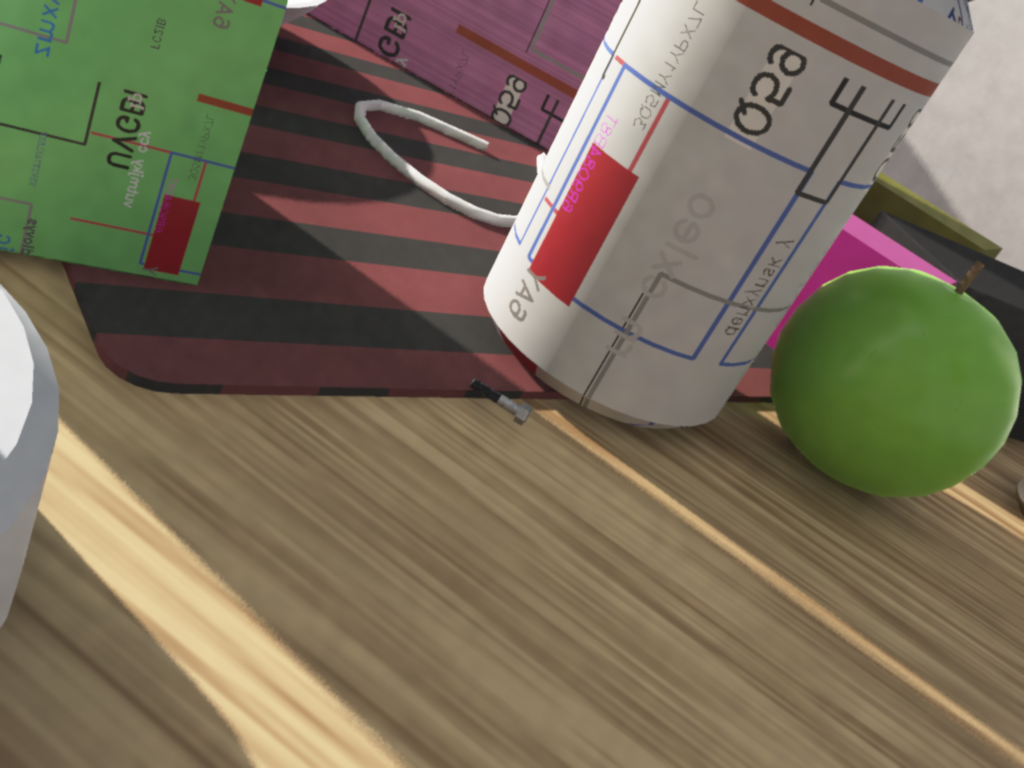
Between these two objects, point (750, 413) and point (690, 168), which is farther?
point (750, 413)

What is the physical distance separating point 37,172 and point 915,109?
0.197 m

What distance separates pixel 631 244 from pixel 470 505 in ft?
0.252

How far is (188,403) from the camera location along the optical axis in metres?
0.200

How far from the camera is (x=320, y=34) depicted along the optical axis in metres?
0.451

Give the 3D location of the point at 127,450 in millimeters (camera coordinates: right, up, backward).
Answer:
(-71, -12, -181)

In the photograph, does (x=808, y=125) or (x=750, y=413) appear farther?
(x=750, y=413)

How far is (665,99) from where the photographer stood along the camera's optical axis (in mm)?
227

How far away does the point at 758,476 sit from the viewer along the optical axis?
0.284m

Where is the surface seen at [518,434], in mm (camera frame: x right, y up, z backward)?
(2, -13, -245)

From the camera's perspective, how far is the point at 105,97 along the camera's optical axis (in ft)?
0.646

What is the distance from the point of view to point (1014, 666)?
259 millimetres

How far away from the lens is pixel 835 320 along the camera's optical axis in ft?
0.914

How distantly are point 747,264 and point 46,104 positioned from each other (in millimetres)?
159

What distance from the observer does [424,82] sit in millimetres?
462

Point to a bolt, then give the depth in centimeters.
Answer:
(503, 402), 24.4 centimeters

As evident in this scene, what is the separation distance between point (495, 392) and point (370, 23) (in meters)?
0.284

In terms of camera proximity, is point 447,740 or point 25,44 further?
point 25,44
